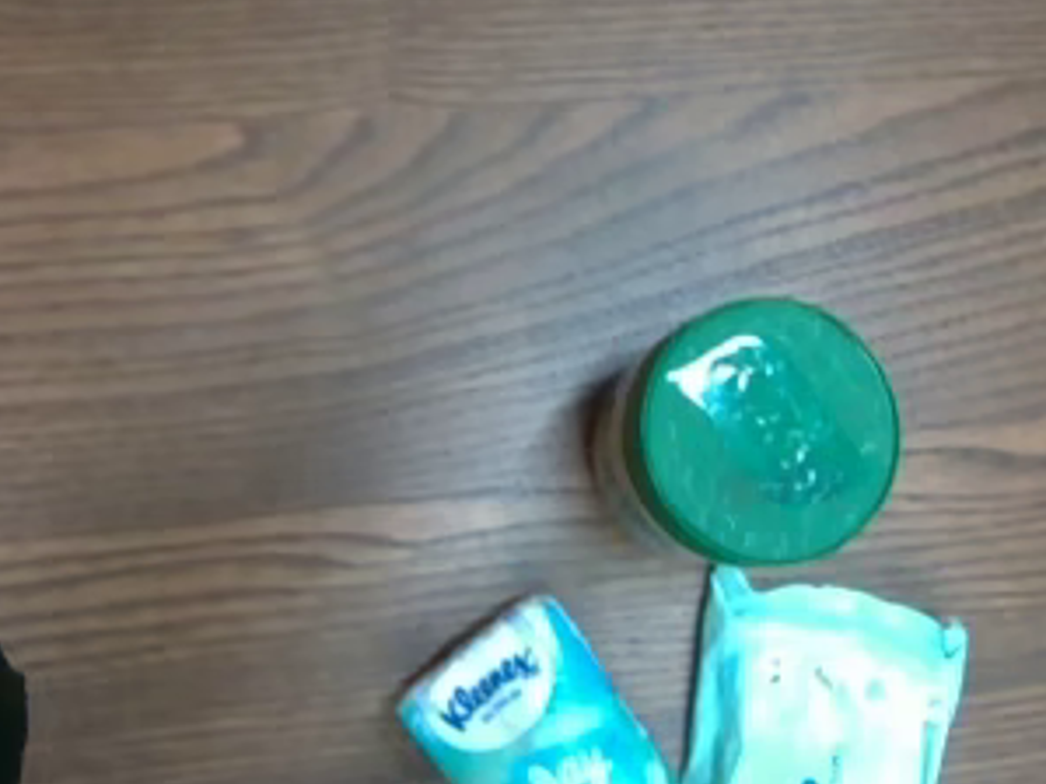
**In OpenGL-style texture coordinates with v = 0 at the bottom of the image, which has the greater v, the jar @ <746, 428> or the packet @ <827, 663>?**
the jar

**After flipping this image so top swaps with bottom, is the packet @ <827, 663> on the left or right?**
right

